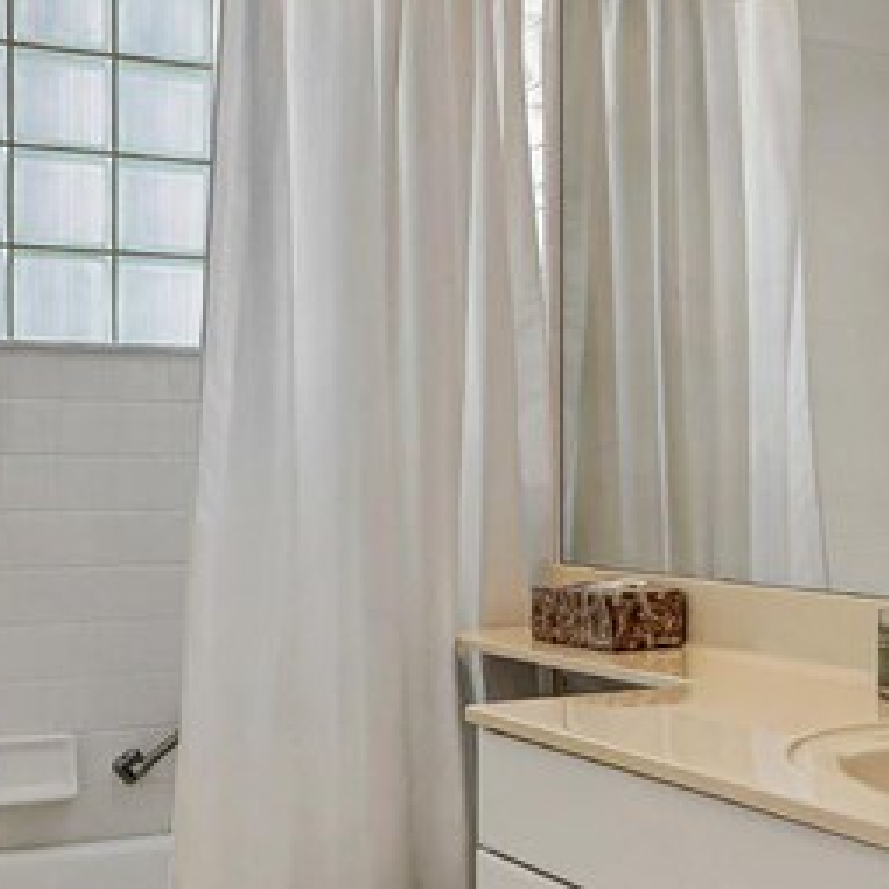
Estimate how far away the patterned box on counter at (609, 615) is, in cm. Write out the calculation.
Edges: (531, 611), (689, 621)
Actual size: about 21.2 cm
Size in pixels = sqrt((689 - 531)^2 + (621 - 611)^2) = 158 px
Focal length: about 1680 px
Distance = focal length * actual size / size in pixels = 1680 * 21.2 / 158 = 225.4 cm
